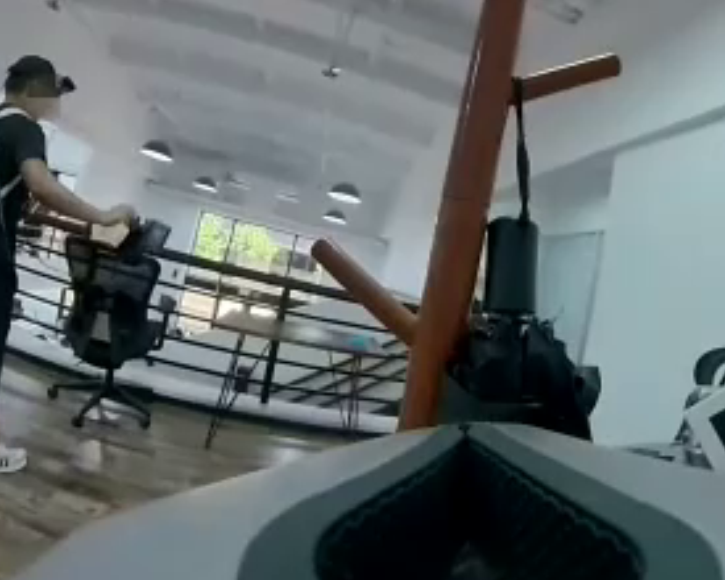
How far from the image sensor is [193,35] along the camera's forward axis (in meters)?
3.815

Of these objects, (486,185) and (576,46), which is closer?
(486,185)

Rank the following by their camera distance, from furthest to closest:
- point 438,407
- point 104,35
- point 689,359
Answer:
point 104,35 → point 689,359 → point 438,407

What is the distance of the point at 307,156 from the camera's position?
5.057 m

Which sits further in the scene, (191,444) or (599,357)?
(191,444)

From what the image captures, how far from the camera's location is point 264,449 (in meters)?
2.508

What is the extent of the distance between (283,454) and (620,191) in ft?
8.292

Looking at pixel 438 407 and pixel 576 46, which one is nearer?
pixel 438 407

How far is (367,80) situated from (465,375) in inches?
179.04

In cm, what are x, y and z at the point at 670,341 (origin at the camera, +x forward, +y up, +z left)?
(132.5, -24.9, -123.7)

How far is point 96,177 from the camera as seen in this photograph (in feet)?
14.969

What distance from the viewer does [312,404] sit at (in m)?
3.334

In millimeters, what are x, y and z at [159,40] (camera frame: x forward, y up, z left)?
(3940, 2714, 2437)

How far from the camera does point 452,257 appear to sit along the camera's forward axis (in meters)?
0.235

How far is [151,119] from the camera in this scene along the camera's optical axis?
4.722 metres

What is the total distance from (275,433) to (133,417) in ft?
3.066

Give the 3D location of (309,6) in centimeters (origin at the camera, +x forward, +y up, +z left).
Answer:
(316.3, 255.5, 58.9)

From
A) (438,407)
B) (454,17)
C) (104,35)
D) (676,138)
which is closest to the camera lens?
(438,407)

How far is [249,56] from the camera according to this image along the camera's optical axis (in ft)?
13.139

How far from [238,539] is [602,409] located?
6.591 ft

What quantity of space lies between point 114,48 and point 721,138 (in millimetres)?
5826

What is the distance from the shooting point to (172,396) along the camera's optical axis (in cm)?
268.8

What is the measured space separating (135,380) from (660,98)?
137.16 inches
